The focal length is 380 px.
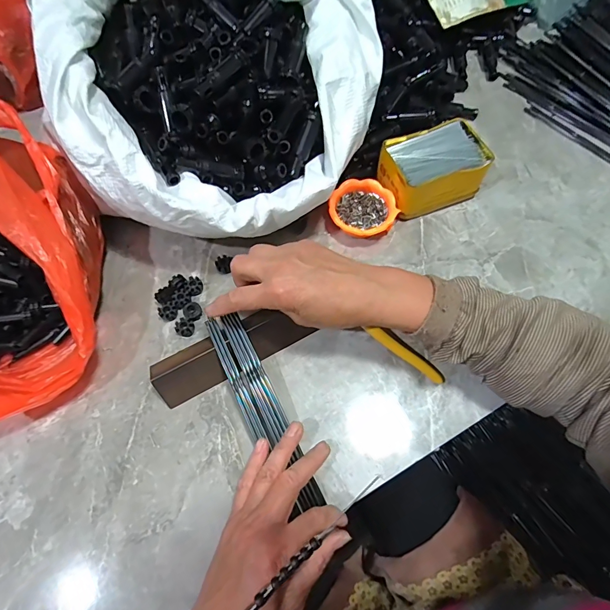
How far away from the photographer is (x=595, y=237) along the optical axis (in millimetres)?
457

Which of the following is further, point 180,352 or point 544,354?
point 180,352

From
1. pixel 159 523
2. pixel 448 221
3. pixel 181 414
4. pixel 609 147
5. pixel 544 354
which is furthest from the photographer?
pixel 609 147

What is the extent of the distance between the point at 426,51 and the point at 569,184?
0.256 meters

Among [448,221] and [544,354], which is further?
[448,221]

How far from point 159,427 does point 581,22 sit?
2.612ft

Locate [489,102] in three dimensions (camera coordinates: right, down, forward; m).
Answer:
(0.267, -0.293, 0.556)

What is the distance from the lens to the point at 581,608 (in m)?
0.218

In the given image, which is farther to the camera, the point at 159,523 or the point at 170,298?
the point at 170,298

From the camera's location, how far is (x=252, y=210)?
366 mm

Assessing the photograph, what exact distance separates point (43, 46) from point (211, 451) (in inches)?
15.72

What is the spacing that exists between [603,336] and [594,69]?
46.1 cm

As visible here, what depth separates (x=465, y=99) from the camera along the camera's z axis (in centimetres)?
56.4

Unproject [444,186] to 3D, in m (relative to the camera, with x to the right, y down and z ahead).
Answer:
(0.165, -0.140, 0.454)

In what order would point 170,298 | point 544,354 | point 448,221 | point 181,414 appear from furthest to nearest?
1. point 448,221
2. point 170,298
3. point 181,414
4. point 544,354

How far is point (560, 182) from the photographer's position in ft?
1.625

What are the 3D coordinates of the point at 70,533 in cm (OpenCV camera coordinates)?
(-20.3, 19.7, 33.2)

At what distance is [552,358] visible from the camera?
30.2 centimetres

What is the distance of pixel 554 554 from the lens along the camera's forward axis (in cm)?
89.1

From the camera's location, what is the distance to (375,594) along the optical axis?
1.669ft

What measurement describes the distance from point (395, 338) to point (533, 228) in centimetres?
24.4

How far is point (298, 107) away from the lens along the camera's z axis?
0.383m

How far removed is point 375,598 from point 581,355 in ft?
1.387
